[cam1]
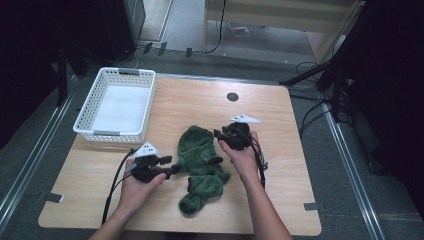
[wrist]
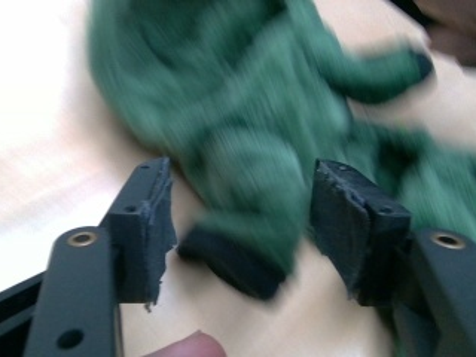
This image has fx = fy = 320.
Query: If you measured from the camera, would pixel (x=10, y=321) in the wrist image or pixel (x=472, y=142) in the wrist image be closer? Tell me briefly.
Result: Closer: pixel (x=10, y=321) in the wrist image
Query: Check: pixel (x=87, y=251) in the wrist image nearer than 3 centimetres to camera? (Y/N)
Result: N.
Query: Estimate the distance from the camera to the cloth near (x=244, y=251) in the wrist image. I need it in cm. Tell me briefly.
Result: Around 13.1 centimetres.
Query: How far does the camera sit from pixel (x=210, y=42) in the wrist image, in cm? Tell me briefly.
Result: 20.1 centimetres, roughly.
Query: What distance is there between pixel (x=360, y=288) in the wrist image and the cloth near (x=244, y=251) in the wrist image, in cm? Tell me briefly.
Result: They're about 5.6 centimetres apart.
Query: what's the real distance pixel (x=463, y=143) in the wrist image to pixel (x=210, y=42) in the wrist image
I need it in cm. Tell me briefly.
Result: Estimated: 27.1 centimetres.
